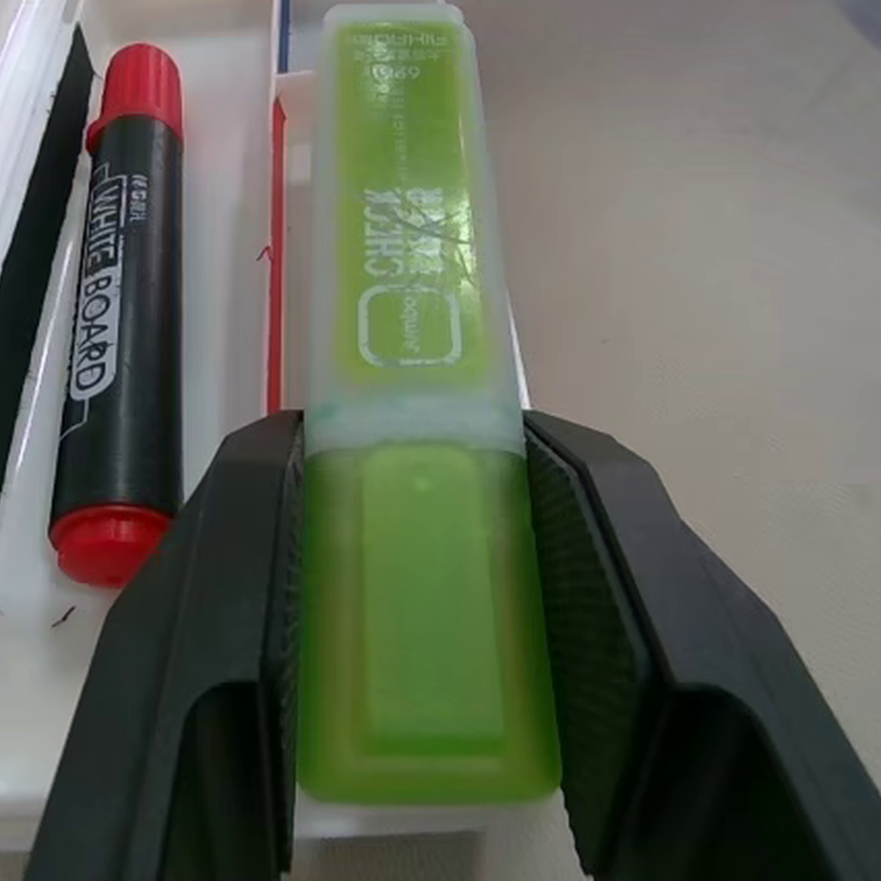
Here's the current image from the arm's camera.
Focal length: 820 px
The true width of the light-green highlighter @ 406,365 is 24 mm.
